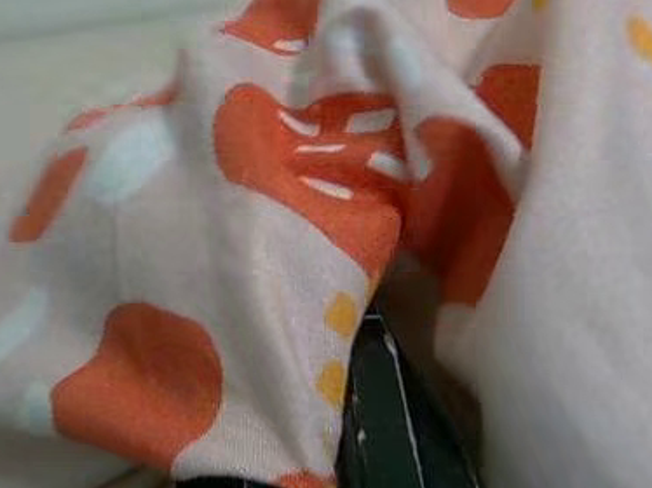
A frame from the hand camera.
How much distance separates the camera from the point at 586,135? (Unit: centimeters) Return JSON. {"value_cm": 8.1}
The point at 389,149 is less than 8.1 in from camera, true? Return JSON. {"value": true}
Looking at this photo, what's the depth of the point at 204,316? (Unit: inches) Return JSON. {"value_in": 3.2}
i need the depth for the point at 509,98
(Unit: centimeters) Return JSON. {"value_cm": 9.4}
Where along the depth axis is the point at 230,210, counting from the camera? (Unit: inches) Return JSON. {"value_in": 3.4}
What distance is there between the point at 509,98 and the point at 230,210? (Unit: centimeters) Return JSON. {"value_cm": 3.9}
